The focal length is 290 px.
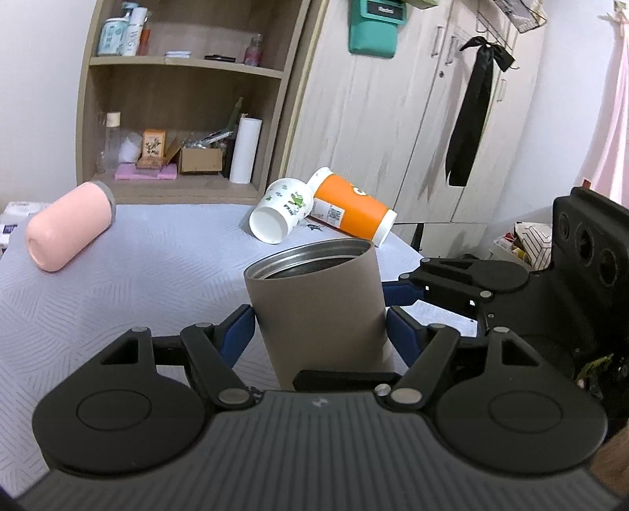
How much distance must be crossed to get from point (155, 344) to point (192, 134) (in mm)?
907

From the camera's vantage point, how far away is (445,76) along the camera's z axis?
0.72m

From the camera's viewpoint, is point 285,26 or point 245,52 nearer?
point 285,26

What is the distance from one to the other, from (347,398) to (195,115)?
0.95 m

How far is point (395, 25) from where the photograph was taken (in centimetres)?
54.7

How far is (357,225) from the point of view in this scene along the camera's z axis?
42.9 centimetres

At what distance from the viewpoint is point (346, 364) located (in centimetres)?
12.4

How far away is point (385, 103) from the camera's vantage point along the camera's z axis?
2.276 ft

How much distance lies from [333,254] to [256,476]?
139 mm

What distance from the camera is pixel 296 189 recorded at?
39.0 cm

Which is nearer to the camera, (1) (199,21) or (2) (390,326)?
(2) (390,326)

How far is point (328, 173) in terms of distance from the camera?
0.45 meters

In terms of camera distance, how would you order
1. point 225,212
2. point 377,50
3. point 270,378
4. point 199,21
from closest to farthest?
1. point 270,378
2. point 225,212
3. point 377,50
4. point 199,21

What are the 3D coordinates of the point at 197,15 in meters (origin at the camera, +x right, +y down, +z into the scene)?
(-0.361, -0.678, 0.625)

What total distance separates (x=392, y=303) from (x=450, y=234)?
1.12 m

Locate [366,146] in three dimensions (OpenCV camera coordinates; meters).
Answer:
(0.127, -0.254, 0.742)

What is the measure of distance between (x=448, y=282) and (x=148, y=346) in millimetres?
171

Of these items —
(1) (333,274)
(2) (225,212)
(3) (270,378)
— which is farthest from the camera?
(2) (225,212)

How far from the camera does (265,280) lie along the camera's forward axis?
12.7 centimetres

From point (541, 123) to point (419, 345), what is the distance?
4.952 feet

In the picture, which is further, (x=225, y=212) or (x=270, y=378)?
(x=225, y=212)

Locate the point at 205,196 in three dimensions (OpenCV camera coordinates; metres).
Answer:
(-0.270, -0.111, 0.667)

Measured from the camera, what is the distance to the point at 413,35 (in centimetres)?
61.0
